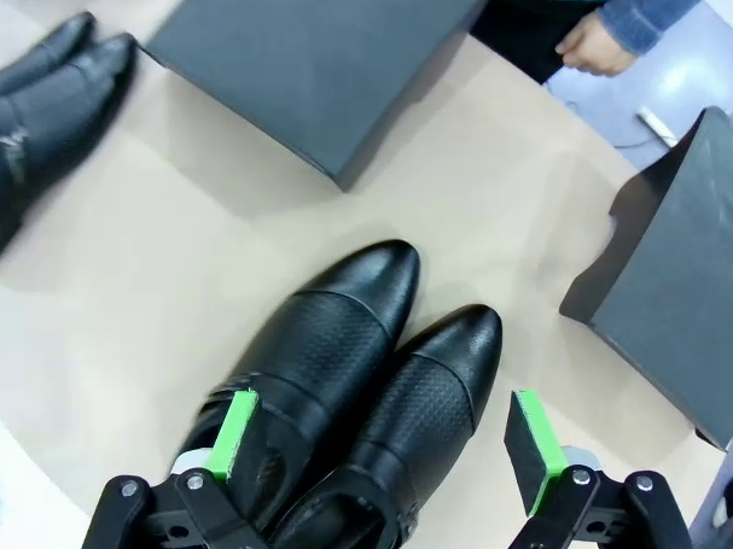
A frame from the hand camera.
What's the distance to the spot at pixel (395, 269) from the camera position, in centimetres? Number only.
31.1
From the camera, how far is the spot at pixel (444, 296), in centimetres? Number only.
34.8
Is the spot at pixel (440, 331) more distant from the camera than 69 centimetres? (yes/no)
no
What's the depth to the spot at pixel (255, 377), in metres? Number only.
0.254
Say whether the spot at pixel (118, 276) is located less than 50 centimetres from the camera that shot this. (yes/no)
yes
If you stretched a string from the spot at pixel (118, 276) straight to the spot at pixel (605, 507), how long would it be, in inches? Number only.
14.3
